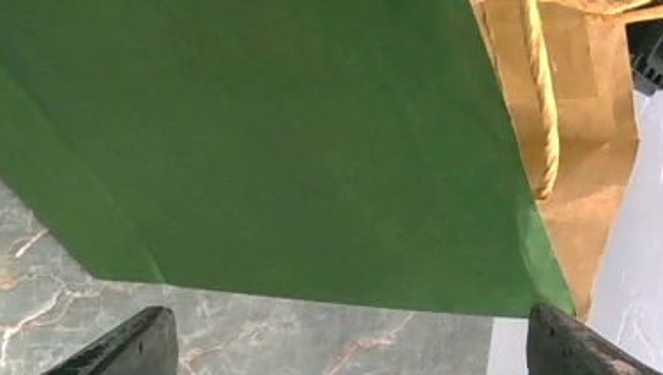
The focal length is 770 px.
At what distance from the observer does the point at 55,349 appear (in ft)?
1.338

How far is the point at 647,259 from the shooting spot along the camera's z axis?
844 mm

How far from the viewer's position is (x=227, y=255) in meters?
0.331

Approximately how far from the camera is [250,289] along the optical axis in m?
0.345

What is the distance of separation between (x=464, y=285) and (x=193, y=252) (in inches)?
5.32

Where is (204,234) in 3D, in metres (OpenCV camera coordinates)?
(-0.054, 0.020, 0.327)

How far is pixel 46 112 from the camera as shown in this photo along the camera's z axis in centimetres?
31.4

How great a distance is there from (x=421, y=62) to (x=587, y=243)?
0.140 m

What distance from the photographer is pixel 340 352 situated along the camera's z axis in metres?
0.627

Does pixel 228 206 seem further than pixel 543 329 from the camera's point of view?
Yes

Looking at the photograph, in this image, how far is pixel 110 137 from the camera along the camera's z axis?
30.5 centimetres

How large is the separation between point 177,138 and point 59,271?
0.164 m

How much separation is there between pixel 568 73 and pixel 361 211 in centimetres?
11.2

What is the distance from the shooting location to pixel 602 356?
112mm

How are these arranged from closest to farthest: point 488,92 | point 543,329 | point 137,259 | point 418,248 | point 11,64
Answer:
1. point 543,329
2. point 488,92
3. point 418,248
4. point 11,64
5. point 137,259

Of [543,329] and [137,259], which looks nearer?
[543,329]

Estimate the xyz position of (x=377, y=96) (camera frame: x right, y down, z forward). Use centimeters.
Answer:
(1.3, -2.5, 21.8)

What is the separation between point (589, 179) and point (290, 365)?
32.4 cm

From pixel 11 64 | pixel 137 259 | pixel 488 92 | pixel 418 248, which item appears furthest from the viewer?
pixel 137 259

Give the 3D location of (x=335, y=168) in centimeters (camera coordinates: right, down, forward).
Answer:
(0.1, -0.6, 25.2)

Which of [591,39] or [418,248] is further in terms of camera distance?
[591,39]

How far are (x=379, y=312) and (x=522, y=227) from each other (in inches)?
17.93

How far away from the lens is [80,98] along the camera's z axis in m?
0.294
